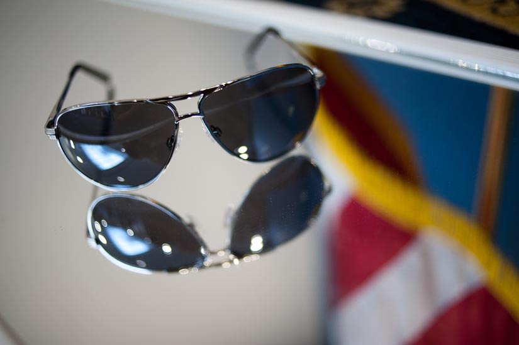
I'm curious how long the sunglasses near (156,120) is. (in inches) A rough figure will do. I make the sunglasses near (156,120) about 5 in.
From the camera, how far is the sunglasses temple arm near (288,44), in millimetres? Around 445 mm.
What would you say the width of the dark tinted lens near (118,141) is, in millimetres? That'd be about 54 mm.
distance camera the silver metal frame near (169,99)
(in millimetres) About 369 mm from the camera.
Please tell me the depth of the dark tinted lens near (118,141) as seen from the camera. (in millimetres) It's 367 mm away.
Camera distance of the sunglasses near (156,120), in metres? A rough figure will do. Looks like 0.37 m.
